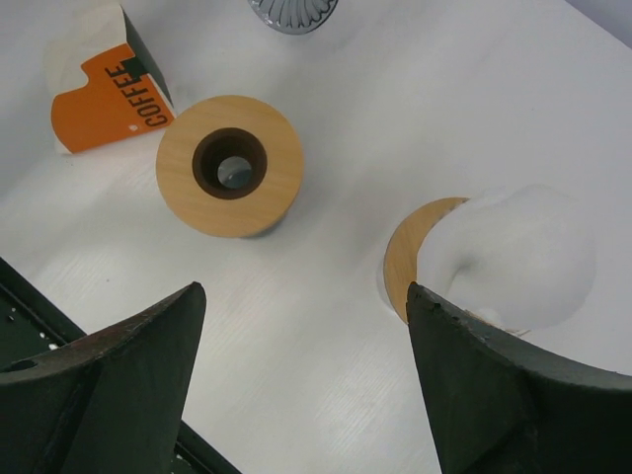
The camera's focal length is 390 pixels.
white paper coffee filter visible ... Yes.
the round wooden disc located at (x=405, y=261) approach-axis distance ahead of gripper ... 0.104 metres.
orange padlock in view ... No.
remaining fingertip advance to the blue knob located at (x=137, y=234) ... Not in this picture.
